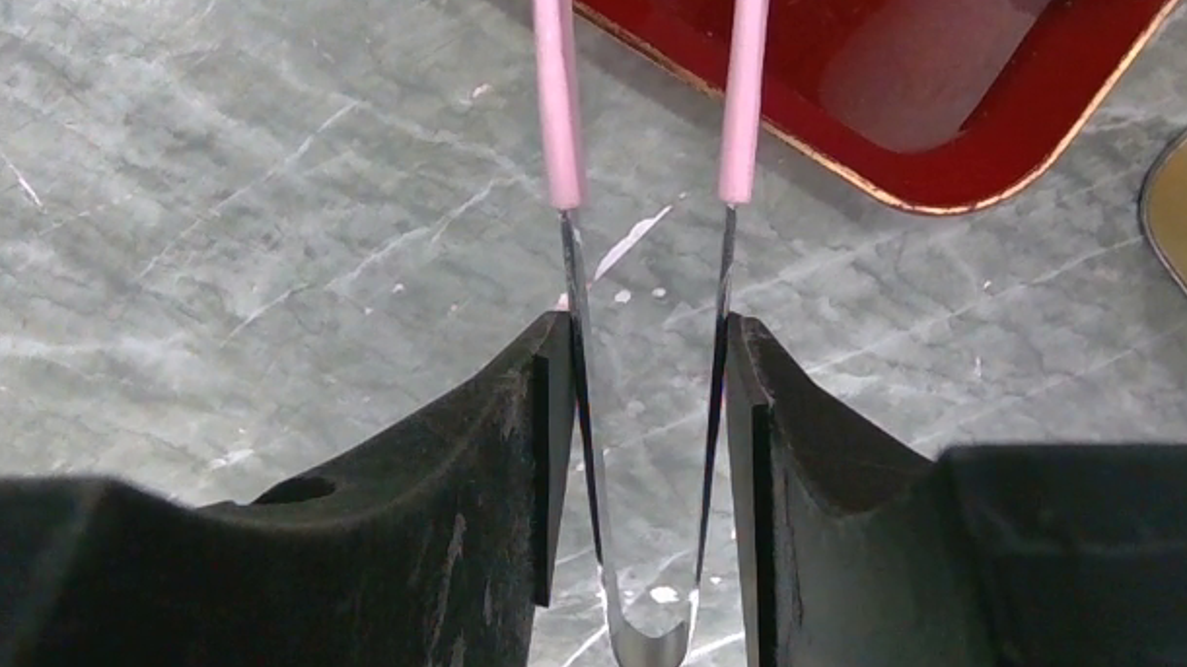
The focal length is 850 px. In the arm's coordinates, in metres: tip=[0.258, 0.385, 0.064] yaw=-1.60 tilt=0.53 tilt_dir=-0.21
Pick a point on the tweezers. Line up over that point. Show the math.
Tweezers: at (648, 654)
Spot straight below the gripper: (637, 229)
Gap right in the image ≈ 0.001 m
Gap up in the image ≈ -0.137 m
Image right, in the arm's axes = (cos(yaw), sin(yaw)) = (cos(-1.60), sin(-1.60)) = (-0.029, -1.000)
Image up, in the arm's axes = (-sin(yaw), cos(yaw)) = (1.000, -0.029)
Move = gap right · image right + gap up · image up = 0.001 · (-0.029, -1.000) + (-0.137) · (1.000, -0.029) = (-0.137, 0.003) m
Goal = tip + move = (0.258, 0.385) + (-0.137, 0.003) = (0.121, 0.388) m
Length of the move = √((-0.137)² + 0.003²) = 0.137 m
Lined up to begin with (within 0.02 m)? 0.137 ≥ 0.02, so no
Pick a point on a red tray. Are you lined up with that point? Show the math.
Red tray: at (935, 6)
Spot straight below the gripper: (637, 229)
Gap right in the image ≈ 0.067 m
Gap up in the image ≈ 0.050 m
Image right, in the arm's axes = (cos(yaw), sin(yaw)) = (cos(-1.60), sin(-1.60)) = (-0.029, -1.000)
Image up, in the arm's axes = (-sin(yaw), cos(yaw)) = (1.000, -0.029)
Move = gap right · image right + gap up · image up = 0.067 · (-0.029, -1.000) + 0.050 · (1.000, -0.029) = (0.048, -0.068) m
Goal = tip + move = (0.258, 0.385) + (0.048, -0.068) = (0.306, 0.317) m
Length of the move = √(0.048² + (-0.068)²) = 0.083 m
Lined up (within 0.02 m)? 0.083 ≥ 0.02, so no
